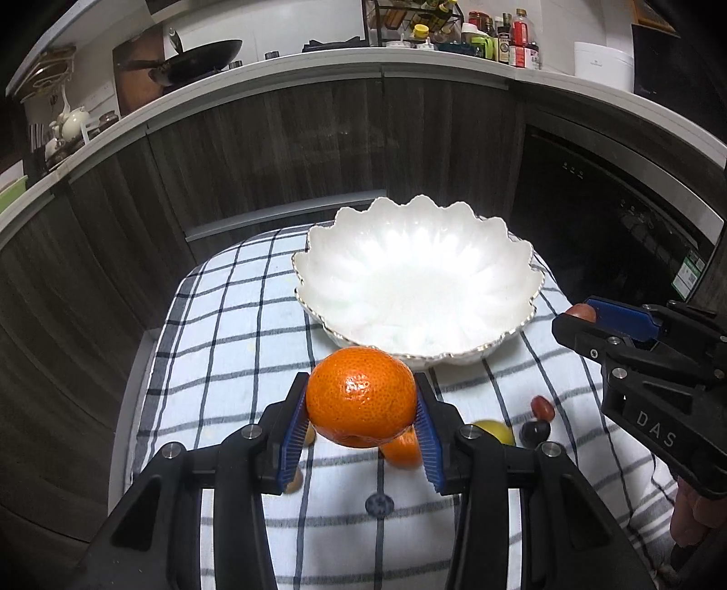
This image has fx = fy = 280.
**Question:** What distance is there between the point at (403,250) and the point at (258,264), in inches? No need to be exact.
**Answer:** 9 in.

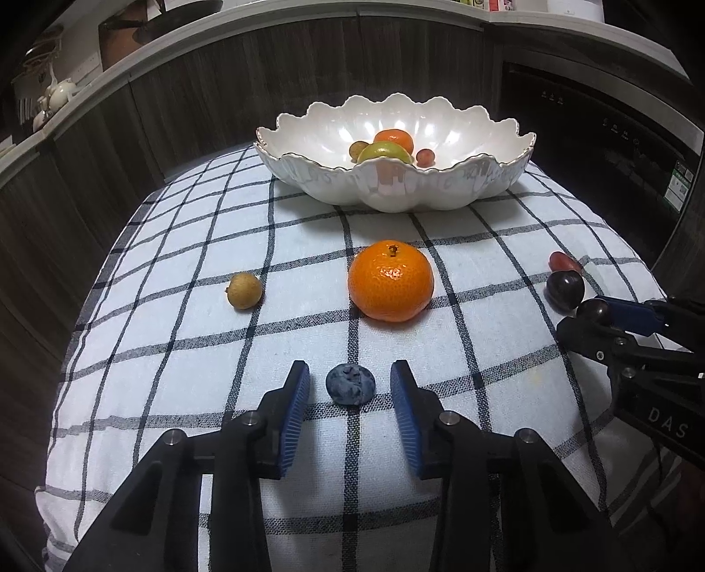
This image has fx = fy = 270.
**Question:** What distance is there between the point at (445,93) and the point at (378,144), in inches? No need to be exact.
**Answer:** 24 in.

